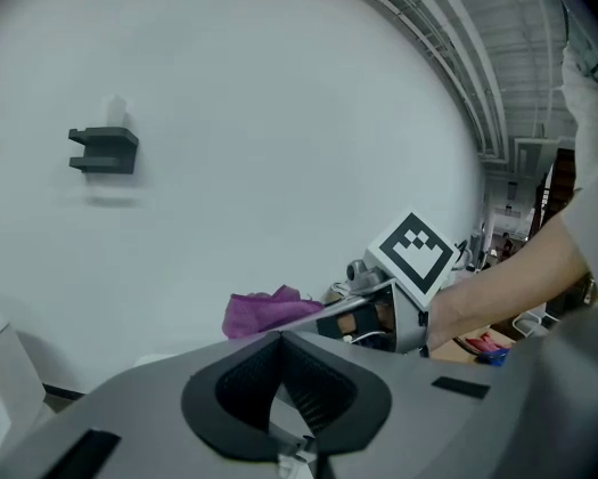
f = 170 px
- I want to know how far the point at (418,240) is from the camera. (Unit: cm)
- 14.0 cm
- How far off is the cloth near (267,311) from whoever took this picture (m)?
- 0.153 m
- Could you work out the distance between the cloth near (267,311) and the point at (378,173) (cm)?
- 79.2 cm
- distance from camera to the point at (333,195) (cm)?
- 63.7 cm
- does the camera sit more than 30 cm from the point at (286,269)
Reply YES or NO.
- YES
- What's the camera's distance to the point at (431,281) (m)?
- 0.126 m
